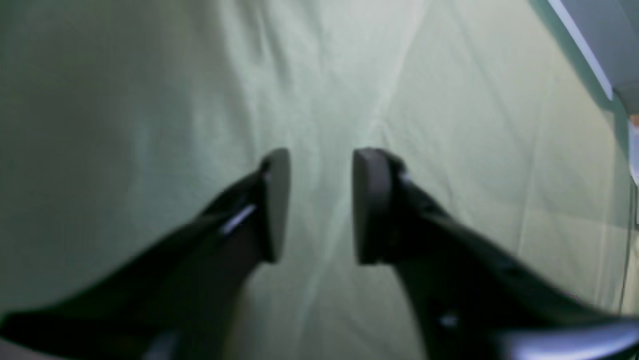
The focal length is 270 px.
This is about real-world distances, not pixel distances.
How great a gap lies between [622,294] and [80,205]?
0.744 meters

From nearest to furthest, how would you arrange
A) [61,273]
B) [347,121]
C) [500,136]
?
1. [61,273]
2. [347,121]
3. [500,136]

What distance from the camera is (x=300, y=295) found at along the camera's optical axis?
7.66 inches

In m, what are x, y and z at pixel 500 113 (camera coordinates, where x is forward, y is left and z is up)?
(0.356, -0.232, 0.091)

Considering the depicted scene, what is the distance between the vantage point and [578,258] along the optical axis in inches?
15.82

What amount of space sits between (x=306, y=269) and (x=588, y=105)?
62.4 cm

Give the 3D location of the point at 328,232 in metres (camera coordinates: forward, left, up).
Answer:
(0.213, -0.003, -0.039)

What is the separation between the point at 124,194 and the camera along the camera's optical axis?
15.8cm

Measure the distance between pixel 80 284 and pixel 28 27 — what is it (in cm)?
14.8

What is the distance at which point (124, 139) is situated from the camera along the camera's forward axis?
0.533 feet

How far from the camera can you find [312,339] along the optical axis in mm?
192

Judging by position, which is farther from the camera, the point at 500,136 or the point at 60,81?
the point at 500,136

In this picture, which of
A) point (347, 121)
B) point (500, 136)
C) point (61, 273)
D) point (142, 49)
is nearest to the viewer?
point (61, 273)

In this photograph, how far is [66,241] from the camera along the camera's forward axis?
0.470 feet

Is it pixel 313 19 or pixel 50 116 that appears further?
pixel 313 19

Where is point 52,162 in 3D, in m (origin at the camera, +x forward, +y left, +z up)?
(0.146, 0.149, 0.011)

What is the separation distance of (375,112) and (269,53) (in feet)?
0.351

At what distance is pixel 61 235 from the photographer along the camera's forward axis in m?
0.143

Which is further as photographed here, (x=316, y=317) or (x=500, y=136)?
(x=500, y=136)

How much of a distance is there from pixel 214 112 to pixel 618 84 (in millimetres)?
846

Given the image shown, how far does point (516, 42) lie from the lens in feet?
1.337

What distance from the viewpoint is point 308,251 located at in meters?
0.203

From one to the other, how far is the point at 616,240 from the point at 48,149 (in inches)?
29.59
